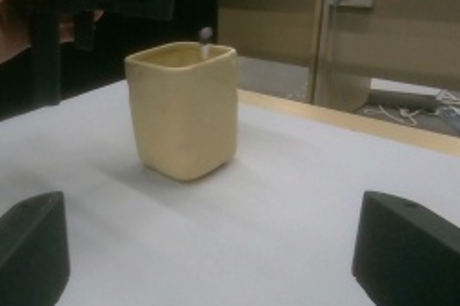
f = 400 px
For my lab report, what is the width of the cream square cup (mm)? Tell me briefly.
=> The true width of the cream square cup is 99 millimetres.
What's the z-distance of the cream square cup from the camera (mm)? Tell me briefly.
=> The distance from the camera to the cream square cup is 324 millimetres.
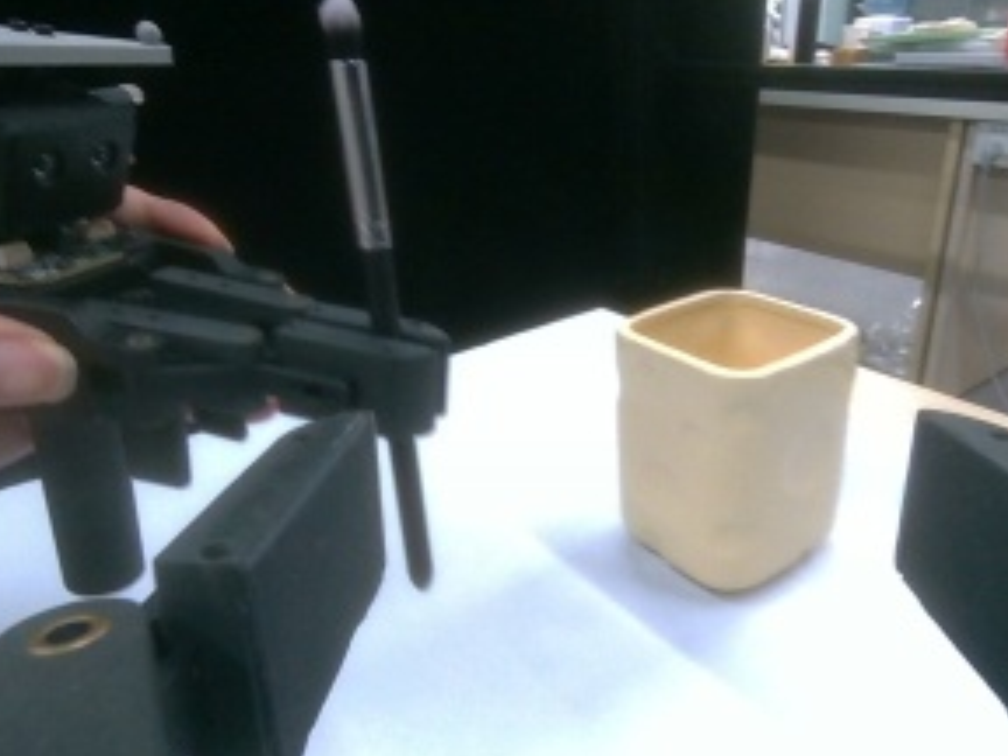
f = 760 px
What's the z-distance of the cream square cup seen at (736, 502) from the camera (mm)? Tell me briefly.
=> The distance from the camera to the cream square cup seen at (736, 502) is 310 millimetres.
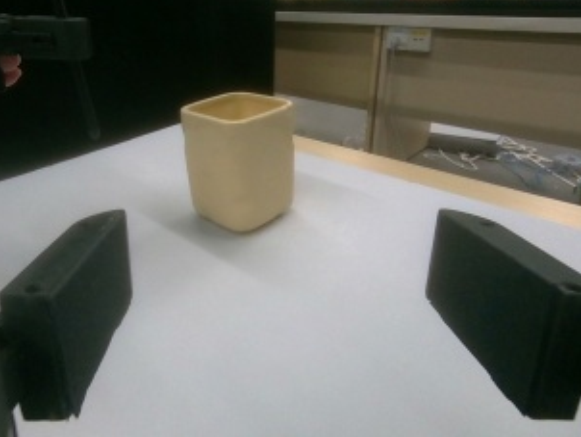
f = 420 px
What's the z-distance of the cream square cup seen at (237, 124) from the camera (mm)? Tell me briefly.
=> The distance from the camera to the cream square cup seen at (237, 124) is 338 millimetres.
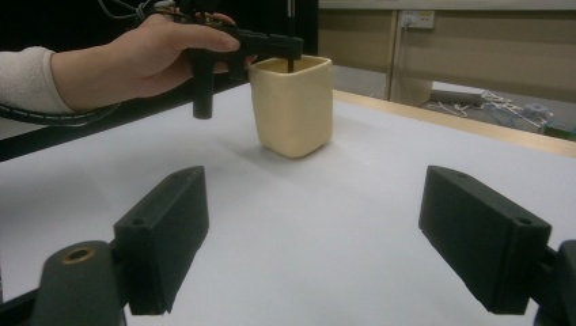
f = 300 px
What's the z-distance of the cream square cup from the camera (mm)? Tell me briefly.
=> The distance from the camera to the cream square cup is 331 millimetres.
